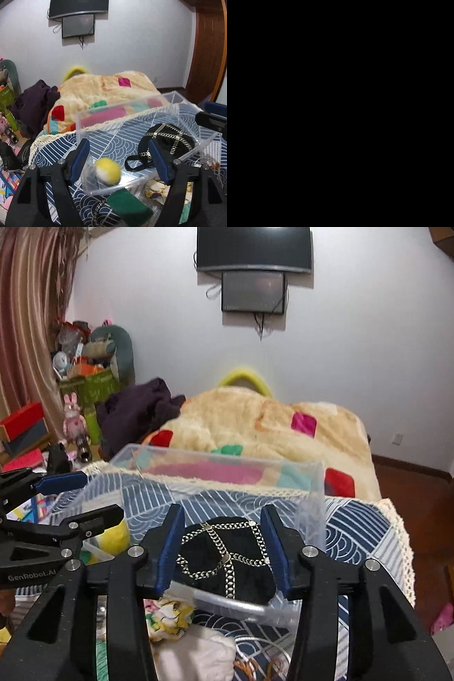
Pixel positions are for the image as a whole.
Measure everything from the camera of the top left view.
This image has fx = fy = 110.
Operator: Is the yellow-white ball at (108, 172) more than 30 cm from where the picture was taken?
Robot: No
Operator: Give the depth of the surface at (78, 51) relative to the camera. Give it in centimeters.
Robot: Maybe 115.6 cm.
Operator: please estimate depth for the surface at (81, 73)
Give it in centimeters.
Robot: 131.8 cm from the camera.
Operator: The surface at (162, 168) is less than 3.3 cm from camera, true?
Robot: No
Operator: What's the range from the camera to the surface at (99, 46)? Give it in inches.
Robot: Depth: 47.2 in.
